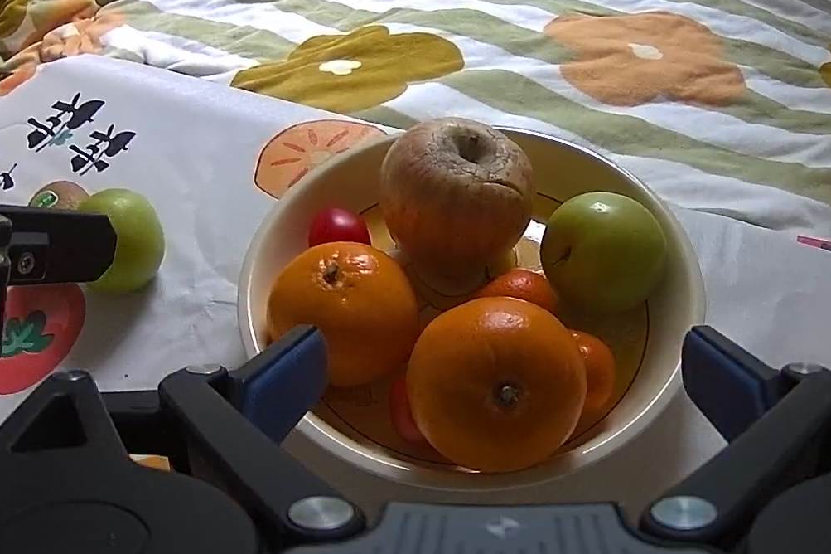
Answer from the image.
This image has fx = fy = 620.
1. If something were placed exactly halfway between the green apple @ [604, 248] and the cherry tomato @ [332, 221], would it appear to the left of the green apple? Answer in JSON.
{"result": "yes"}
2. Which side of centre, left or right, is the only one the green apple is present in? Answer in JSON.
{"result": "right"}
